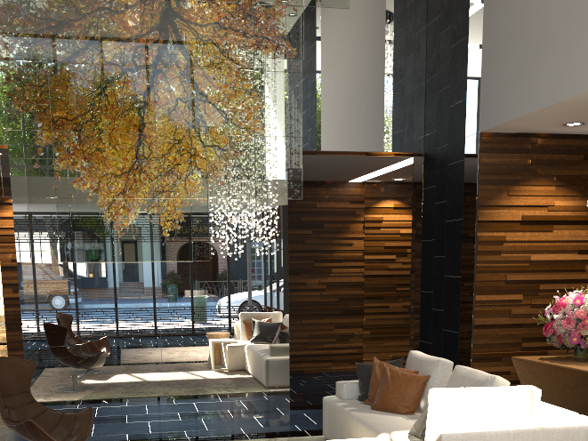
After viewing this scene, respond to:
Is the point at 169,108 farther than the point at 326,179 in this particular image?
No

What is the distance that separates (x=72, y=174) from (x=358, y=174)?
4.70 meters

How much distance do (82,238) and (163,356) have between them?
1684 millimetres

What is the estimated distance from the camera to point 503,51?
7175 mm

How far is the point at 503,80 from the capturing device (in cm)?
712

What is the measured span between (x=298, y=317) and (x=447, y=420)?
7046 millimetres

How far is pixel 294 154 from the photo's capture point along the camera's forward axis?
7.61 meters

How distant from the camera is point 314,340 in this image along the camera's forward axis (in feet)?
37.6

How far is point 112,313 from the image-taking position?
8051mm

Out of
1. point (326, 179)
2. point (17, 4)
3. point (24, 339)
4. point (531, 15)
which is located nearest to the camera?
point (531, 15)

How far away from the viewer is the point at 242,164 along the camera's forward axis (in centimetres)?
750

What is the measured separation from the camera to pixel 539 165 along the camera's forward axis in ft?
25.1

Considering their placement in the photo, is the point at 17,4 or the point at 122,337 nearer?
the point at 17,4

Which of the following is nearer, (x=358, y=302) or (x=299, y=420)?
(x=299, y=420)

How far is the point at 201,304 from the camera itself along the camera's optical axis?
8.25m

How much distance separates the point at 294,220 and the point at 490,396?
7174mm

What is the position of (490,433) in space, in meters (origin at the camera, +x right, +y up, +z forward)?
(1.14, -1.20, 4.27)

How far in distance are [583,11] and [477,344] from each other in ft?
9.82

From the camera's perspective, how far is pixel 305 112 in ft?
28.2

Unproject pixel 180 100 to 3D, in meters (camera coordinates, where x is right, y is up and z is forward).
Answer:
(-1.03, 1.04, 7.41)

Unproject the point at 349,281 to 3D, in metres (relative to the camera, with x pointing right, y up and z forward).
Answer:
(0.83, -0.90, 11.63)

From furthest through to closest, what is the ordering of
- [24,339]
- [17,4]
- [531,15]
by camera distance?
[24,339] → [17,4] → [531,15]

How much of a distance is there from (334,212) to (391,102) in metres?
3.08
